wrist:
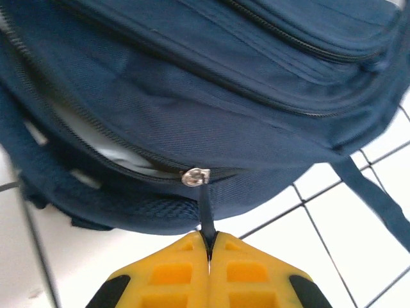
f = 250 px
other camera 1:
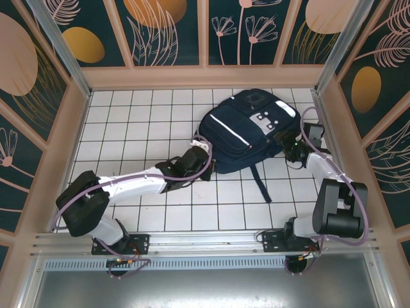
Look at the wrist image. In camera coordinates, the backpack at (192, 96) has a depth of 108 mm.
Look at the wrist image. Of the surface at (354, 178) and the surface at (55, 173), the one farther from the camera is the surface at (354, 178).
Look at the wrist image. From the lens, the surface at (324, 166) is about 247 mm away.
